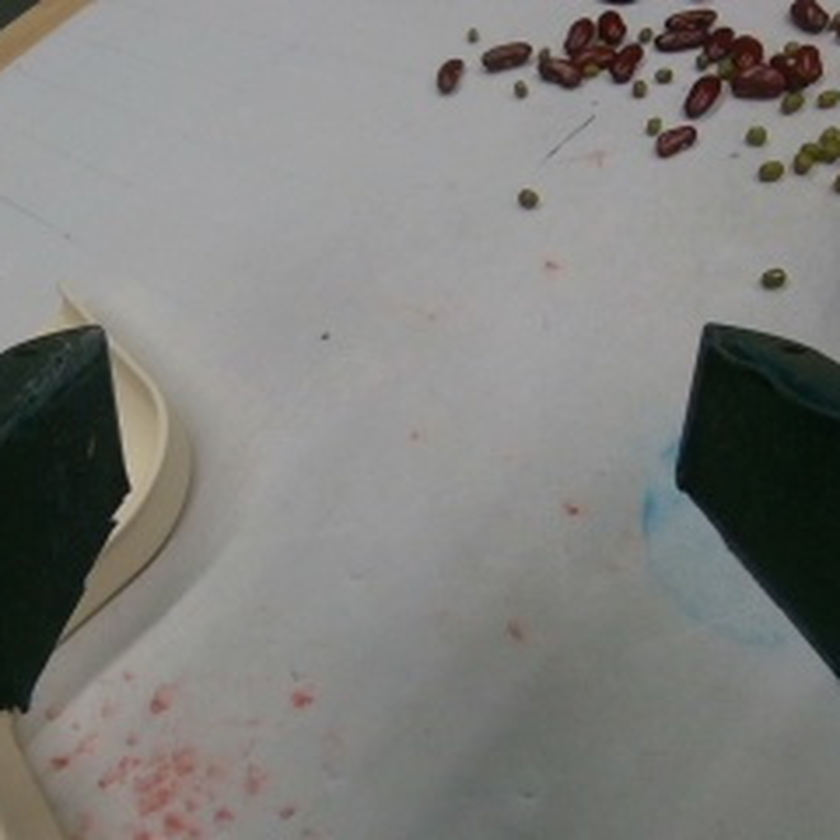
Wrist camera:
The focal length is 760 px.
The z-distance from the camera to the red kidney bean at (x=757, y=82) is 21.3 cm.
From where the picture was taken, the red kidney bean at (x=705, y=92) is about 21.8 cm away.
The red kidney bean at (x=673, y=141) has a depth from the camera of 21.2 cm.
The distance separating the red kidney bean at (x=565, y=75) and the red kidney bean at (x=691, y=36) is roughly 3.9 cm.
